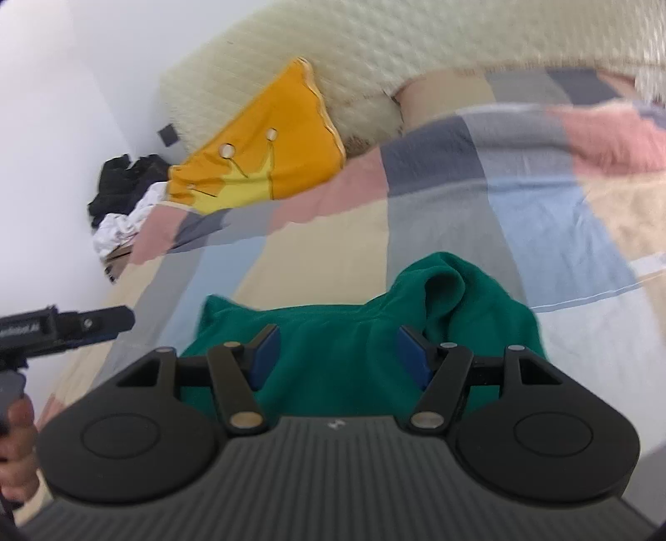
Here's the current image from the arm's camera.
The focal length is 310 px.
**Could you estimate how far point <205, 164> is from the camera?**
85.0 centimetres

**Point <97, 286> — depth?**
102.9 centimetres

**what's the real distance point <207, 66> to point <330, 266>**
83.0 centimetres

**please estimate depth for point <330, 266>**
44.6 centimetres

**In this photo, does point <187, 133> lie less than 53 centimetres from the point the shot was taken from? Write 1 for yes and 0 for no.**
0

